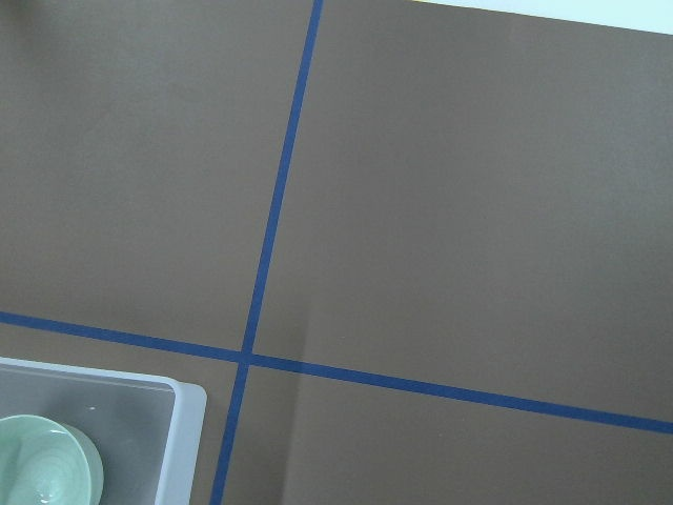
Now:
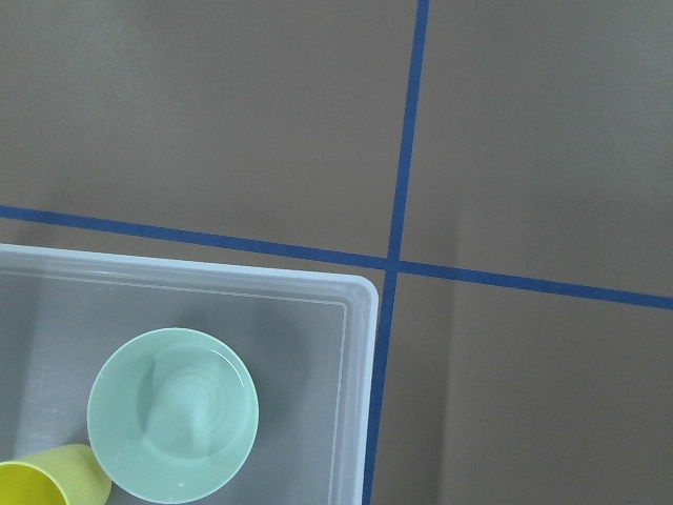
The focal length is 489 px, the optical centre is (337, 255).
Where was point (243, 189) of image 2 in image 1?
[119, 286]
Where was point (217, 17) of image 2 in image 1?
[114, 138]
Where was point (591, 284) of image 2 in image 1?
[427, 381]
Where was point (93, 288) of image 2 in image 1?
out of view
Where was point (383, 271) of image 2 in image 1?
[236, 364]
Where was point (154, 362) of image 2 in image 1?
[22, 442]
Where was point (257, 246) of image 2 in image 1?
[125, 338]
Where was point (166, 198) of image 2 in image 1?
[52, 292]
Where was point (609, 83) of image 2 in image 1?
[451, 197]
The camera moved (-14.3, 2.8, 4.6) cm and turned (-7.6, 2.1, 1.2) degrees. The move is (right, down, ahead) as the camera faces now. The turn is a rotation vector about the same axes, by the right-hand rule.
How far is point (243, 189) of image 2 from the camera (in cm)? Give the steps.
Match in image 1: (119, 286)
Lens distortion: small
With the camera's turn undone = (119, 286) rotated by (7.6, -2.1, -1.2) degrees = (97, 226)
Disparity in x = 97 − 243 = -146 px
Pixels from centre = 97 − 337 = -240 px
Depth = (focal length × move right − pixels from centre × move ahead) ÷ disparity = (489 × (-14.3) − (-240) × 4.6) ÷ (-146) = (-6992.7 − (-1104)) ÷ (-146) = -5888.7 ÷ (-146) = 40.3 cm
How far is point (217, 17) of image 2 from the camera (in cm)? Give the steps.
Match in image 1: (114, 138)
Lens distortion: small
With the camera's turn undone = (114, 138) rotated by (7.6, -2.1, -1.2) degrees = (79, 69)
Disparity in x = 79 − 217 = -138 px
Pixels from centre = 79 − 337 = -258 px
Depth = (focal length × move right − pixels from centre × move ahead) ÷ disparity = (489 × (-14.3) − (-258) × 4.6) ÷ (-138) = (-6992.7 − (-1186.8)) ÷ (-138) = -5805.9 ÷ (-138) = 42.1 cm
